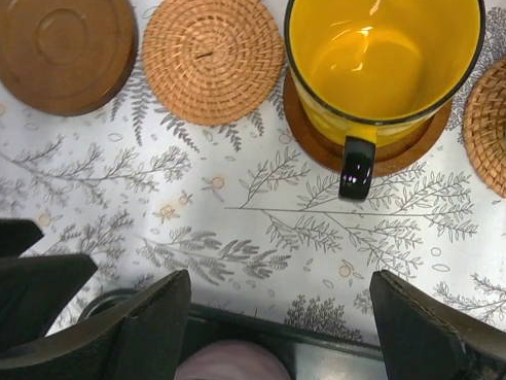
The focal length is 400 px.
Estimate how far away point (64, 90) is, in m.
0.282
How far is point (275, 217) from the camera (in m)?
0.279
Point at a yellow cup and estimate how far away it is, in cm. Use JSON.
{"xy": [383, 50], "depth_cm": 25.6}
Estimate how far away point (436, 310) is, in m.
0.101
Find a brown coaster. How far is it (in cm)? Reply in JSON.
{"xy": [63, 34], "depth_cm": 28.5}
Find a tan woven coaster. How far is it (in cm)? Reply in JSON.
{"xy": [213, 42], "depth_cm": 27.4}
